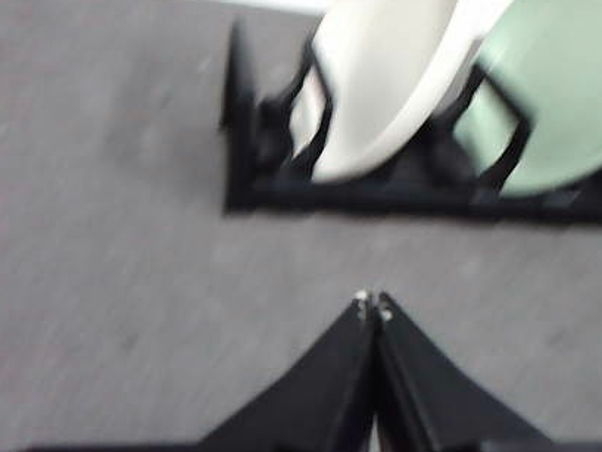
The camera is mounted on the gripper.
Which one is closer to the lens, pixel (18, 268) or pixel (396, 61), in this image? pixel (18, 268)
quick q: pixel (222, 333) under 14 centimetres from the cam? no
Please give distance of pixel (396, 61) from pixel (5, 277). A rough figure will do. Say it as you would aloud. twenty-five centimetres
